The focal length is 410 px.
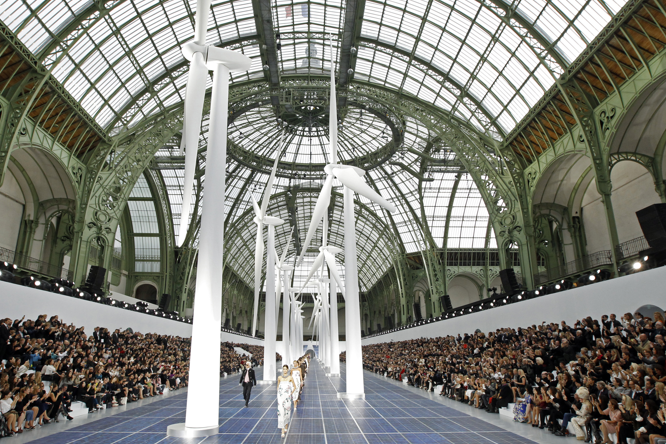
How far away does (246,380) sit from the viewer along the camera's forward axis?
62.0 ft

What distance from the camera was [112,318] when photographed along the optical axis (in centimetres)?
3226

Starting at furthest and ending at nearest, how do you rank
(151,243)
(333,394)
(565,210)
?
(151,243)
(565,210)
(333,394)

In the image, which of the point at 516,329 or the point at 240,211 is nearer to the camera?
the point at 516,329

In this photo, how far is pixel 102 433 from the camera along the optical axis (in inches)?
503

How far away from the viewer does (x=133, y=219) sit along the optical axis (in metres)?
62.5

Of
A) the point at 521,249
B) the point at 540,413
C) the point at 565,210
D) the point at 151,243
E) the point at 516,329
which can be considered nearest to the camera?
the point at 540,413

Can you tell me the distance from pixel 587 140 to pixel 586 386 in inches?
927

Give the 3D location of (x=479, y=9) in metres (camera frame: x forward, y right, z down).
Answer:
(35.48, 12.34, -17.90)

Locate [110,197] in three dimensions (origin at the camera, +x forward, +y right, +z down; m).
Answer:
(40.19, -21.91, -2.45)

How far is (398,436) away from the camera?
12.9 m

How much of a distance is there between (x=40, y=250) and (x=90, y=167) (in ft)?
38.5

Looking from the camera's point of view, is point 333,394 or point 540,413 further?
point 333,394

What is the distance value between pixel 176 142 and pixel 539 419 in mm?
47682

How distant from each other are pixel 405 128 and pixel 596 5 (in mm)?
22523

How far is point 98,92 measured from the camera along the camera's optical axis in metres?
37.1

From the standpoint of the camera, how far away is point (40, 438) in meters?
11.9

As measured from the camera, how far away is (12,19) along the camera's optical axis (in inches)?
1051

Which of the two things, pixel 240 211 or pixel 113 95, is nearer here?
pixel 113 95

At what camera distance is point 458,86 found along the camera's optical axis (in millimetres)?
43221

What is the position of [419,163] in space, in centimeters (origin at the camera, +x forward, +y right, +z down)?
(6083, 1250, -846)

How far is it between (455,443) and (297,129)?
4981 cm

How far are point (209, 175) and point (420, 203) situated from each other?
166 feet
